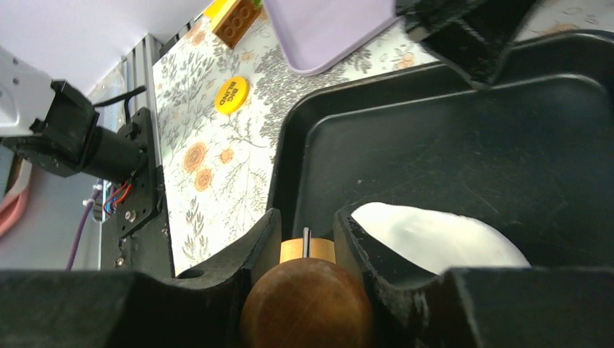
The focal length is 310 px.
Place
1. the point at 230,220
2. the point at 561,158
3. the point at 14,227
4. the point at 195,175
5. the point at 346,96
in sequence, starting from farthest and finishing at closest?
1. the point at 14,227
2. the point at 195,175
3. the point at 230,220
4. the point at 346,96
5. the point at 561,158

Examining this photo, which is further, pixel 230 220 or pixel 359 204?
pixel 230 220

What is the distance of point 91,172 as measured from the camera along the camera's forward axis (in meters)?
0.38

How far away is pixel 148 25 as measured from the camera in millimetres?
590

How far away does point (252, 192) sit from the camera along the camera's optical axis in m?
0.31

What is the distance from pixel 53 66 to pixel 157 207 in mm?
447

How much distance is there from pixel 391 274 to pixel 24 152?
399 millimetres

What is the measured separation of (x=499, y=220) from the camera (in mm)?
192

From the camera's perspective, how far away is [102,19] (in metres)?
0.56

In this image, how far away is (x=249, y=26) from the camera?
1.370ft

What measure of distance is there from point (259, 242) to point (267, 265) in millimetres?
10

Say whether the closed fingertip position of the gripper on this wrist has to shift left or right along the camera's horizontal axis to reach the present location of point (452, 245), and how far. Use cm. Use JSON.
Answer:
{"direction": "right", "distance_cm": 8.9}

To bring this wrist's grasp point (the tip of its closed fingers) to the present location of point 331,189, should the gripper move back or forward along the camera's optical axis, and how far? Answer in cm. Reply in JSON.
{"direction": "forward", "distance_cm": 11.4}

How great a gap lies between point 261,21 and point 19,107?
276mm

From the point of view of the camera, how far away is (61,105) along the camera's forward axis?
32.2 cm

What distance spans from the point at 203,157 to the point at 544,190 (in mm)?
325

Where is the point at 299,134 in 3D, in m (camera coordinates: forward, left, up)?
(0.290, 0.010, 0.040)

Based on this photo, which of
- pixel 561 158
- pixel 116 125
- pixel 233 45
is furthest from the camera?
pixel 116 125

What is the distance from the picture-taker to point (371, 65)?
0.29 m

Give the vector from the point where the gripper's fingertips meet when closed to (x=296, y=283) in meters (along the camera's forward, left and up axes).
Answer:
(-0.080, 0.002, -0.005)

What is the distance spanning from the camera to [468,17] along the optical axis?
170mm

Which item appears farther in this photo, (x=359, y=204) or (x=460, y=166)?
(x=359, y=204)

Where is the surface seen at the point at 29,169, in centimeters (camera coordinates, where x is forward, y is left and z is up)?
(61.3, 55.6, 1.7)

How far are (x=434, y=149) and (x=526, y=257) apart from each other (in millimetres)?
90

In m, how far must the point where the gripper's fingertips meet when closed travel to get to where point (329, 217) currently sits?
0.11

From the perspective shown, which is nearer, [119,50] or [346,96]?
[346,96]

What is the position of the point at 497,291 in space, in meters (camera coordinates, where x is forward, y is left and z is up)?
(0.033, -0.020, -0.012)
